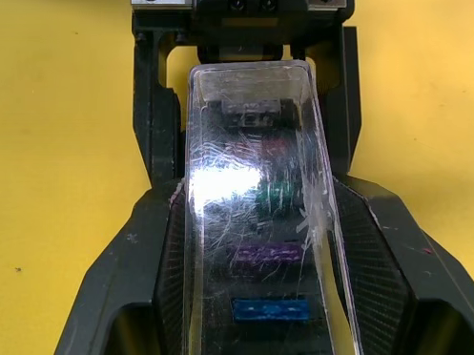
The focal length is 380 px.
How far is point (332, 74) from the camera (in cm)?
12.8
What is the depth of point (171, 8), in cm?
11.5
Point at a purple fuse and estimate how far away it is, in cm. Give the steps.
Position in the image: (264, 254)
Endpoints: (235, 255), (303, 253)
Size in the image = √((303 − 235)² + (255 − 253)²) = 68 px
Actual size ≈ 1.6 cm
Depth = focal length × actual size ÷ size in the image = 380 × 1.6 ÷ 68 = 8.9 cm
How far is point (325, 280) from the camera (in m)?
0.087
